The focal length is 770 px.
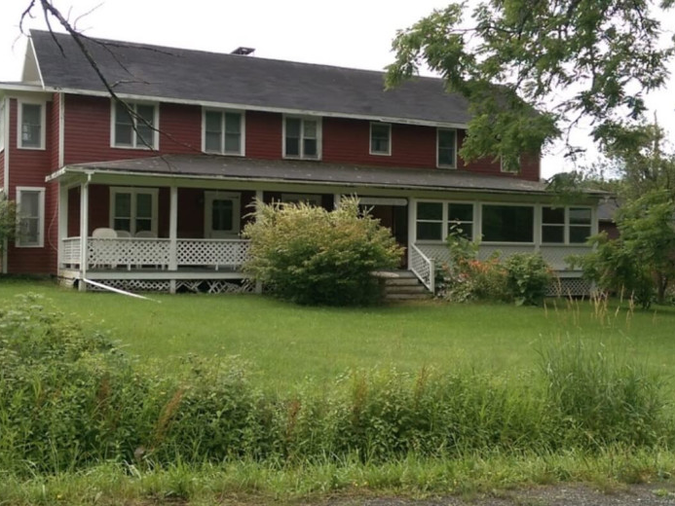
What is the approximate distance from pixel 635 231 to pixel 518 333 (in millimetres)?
4649

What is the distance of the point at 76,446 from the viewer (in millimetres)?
5673

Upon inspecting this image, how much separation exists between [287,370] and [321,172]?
15350mm

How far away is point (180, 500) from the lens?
4.89 meters

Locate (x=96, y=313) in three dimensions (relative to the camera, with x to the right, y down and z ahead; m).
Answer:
(-4.51, 1.14, 14.50)

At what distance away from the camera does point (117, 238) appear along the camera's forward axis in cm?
2083

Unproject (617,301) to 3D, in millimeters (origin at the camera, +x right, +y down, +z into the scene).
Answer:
(9273, 1599, 25635)

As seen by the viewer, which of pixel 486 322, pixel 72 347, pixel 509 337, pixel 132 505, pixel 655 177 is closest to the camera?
pixel 132 505

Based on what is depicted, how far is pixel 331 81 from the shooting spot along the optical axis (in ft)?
93.2

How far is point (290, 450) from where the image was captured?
19.7ft

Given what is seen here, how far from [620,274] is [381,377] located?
14.3 meters

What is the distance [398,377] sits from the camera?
694 cm

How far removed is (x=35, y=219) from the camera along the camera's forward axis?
24.4 m

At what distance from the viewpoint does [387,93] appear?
28.6 metres

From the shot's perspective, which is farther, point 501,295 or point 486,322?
point 501,295

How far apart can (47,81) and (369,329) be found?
13.3 meters

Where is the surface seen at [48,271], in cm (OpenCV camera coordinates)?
(-903, 56, 2413)

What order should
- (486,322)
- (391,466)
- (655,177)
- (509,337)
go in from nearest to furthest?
(391,466), (509,337), (486,322), (655,177)

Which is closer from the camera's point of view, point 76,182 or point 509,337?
point 509,337

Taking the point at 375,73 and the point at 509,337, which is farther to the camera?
the point at 375,73

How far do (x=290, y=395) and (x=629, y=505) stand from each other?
2984 millimetres

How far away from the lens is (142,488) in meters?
4.96

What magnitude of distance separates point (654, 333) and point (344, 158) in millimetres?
13448
